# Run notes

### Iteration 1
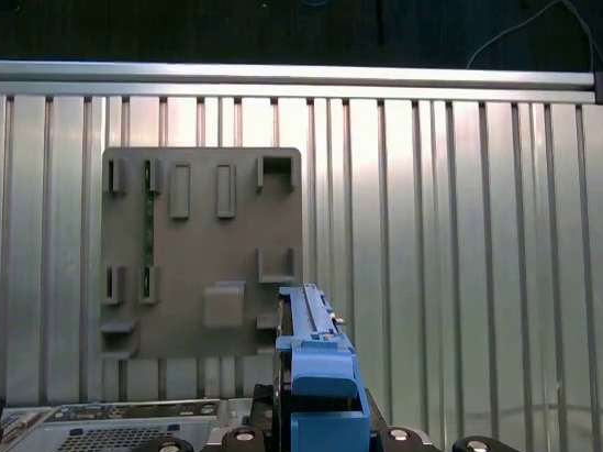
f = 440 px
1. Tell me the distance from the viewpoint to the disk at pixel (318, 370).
about 11.2 centimeters

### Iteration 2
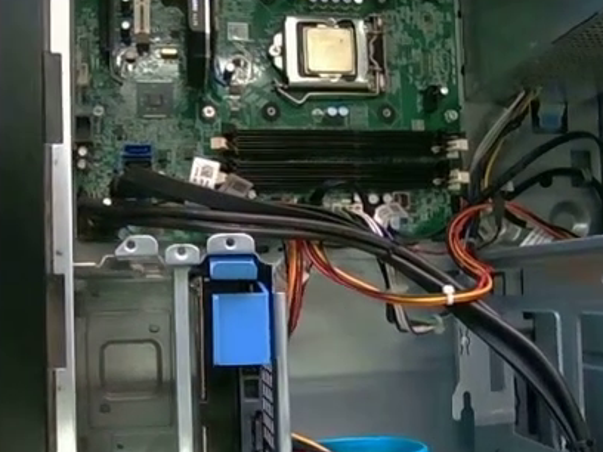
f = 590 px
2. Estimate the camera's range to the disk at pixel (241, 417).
about 21.0 centimeters
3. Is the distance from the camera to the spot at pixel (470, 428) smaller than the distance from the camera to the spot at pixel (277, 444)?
no

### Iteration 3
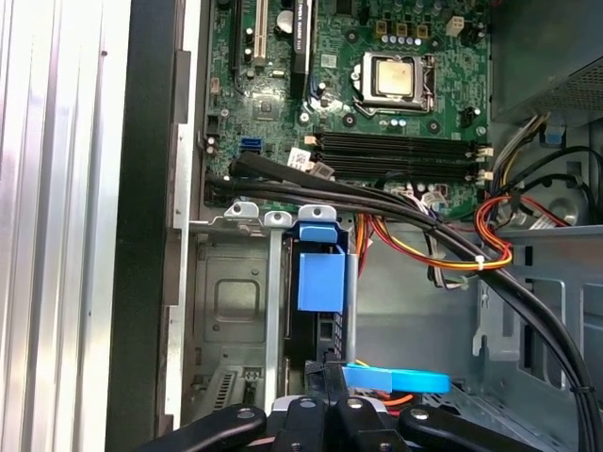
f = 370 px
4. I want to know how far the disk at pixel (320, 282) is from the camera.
about 16.8 centimeters
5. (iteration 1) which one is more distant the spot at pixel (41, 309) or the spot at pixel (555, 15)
the spot at pixel (555, 15)
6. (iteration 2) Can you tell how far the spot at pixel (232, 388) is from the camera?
about 21.0 centimeters
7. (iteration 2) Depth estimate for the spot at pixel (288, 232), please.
about 29.2 centimeters
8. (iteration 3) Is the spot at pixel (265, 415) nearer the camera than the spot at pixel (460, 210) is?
yes
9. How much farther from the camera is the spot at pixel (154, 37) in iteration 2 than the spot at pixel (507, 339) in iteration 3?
8.0 centimeters
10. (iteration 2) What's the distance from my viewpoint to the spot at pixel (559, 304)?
about 30.0 centimeters
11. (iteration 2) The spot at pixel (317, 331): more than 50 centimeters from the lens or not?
no
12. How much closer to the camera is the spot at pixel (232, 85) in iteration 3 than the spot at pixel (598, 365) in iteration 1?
19.0 centimeters
